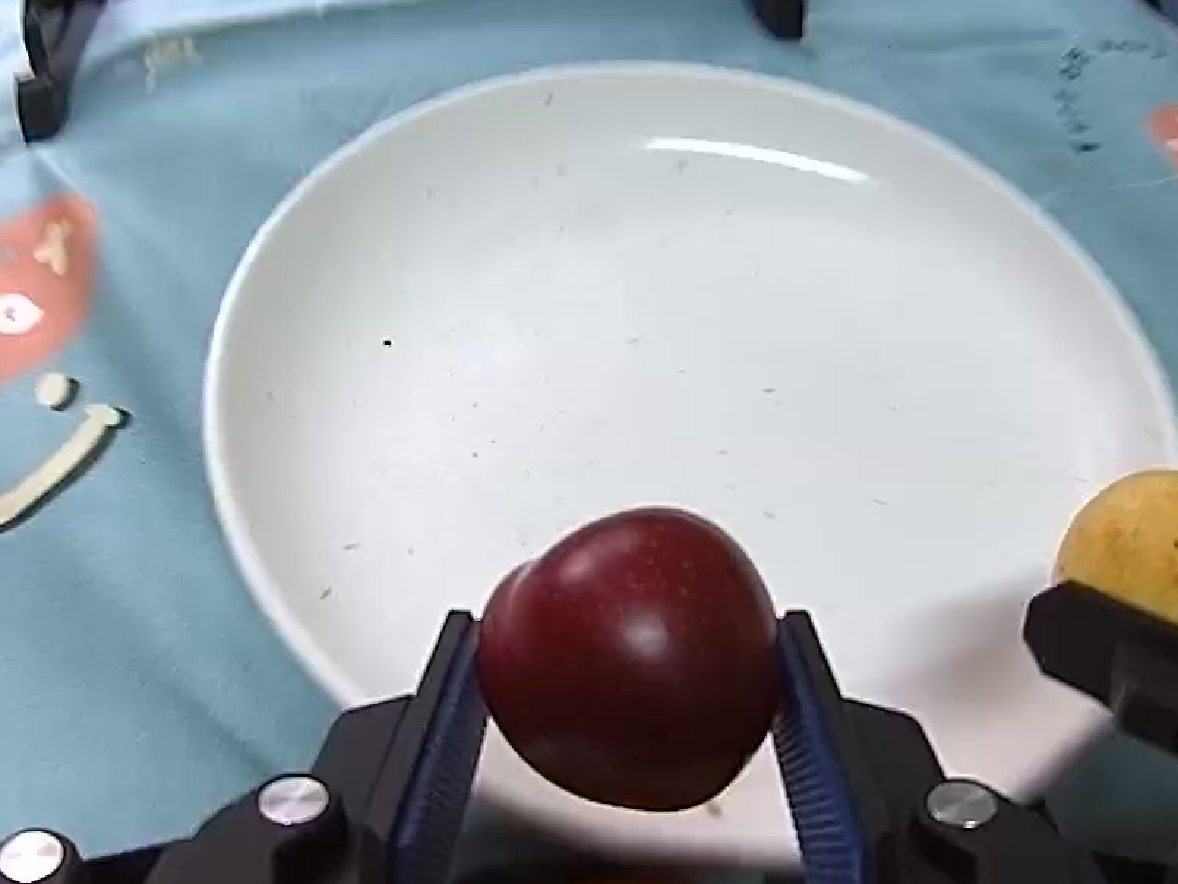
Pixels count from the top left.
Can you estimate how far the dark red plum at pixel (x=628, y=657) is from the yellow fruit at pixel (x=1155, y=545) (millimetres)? About 92 millimetres apart.
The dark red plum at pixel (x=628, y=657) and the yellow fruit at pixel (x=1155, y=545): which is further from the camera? The yellow fruit is the farther one.
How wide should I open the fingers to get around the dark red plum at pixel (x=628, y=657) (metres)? Something like 0.037 metres.
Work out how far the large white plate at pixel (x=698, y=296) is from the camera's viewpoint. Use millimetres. Roughly 269 millimetres from the viewpoint.
